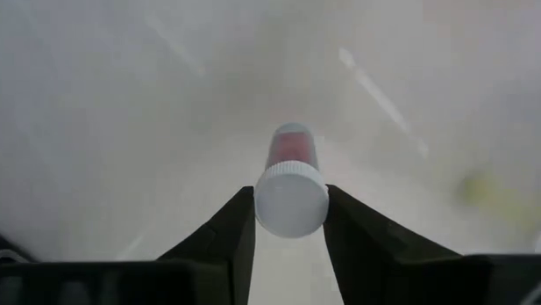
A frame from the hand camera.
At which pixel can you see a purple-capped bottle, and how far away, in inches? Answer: I don't see any purple-capped bottle in this image.
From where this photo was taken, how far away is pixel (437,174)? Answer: approx. 7.8 in
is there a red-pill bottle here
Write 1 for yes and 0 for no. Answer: 1
